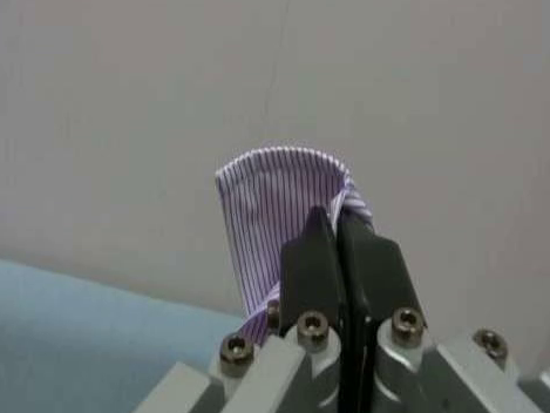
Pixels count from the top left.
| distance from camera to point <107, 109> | 61.2 cm |
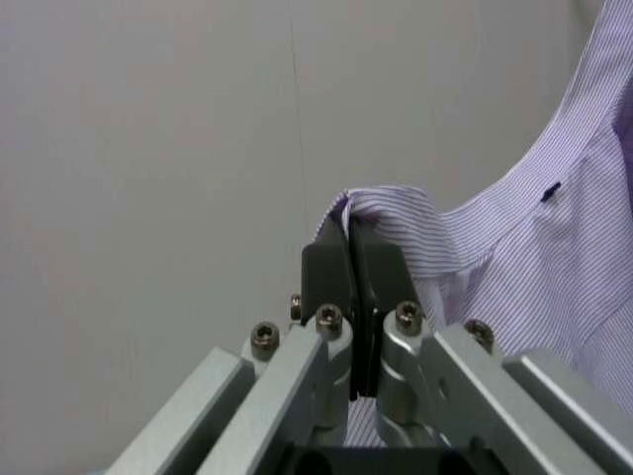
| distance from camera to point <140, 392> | 62.5 cm |
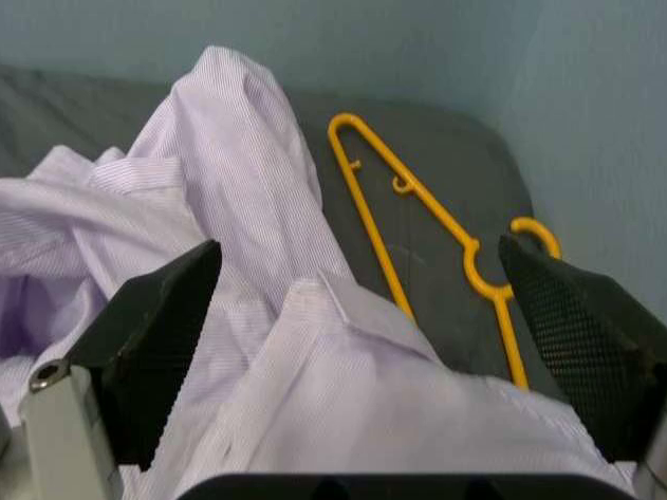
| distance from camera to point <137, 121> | 43.6 cm |
